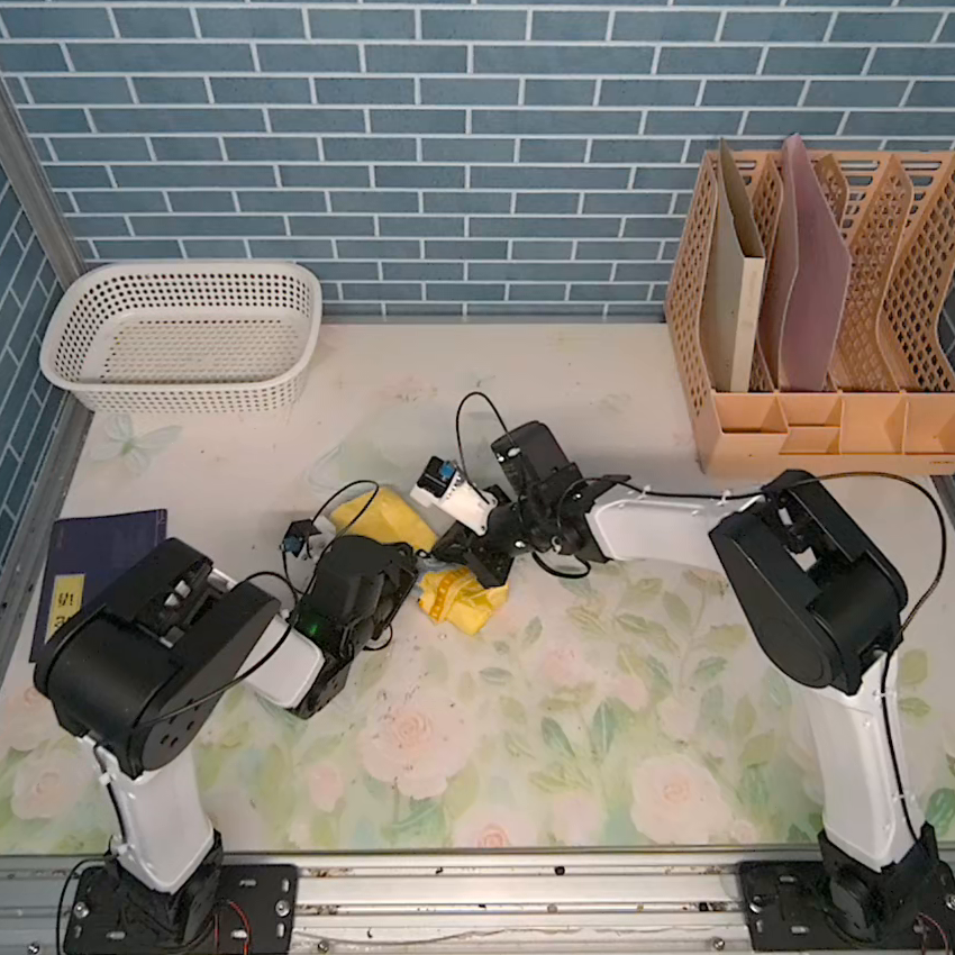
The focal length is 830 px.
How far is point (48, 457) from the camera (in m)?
1.135
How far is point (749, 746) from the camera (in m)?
0.851
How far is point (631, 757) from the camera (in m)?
0.842
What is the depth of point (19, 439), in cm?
105.8
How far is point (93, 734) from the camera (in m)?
0.491
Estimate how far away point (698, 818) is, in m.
0.810
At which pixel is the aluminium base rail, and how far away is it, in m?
(352, 910), 0.764 m
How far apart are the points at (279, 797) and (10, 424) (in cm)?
57.7
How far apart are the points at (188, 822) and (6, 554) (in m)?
0.565
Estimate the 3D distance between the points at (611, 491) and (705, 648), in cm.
28.2
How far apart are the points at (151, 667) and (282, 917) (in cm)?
39.5
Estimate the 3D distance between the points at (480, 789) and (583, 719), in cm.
12.9
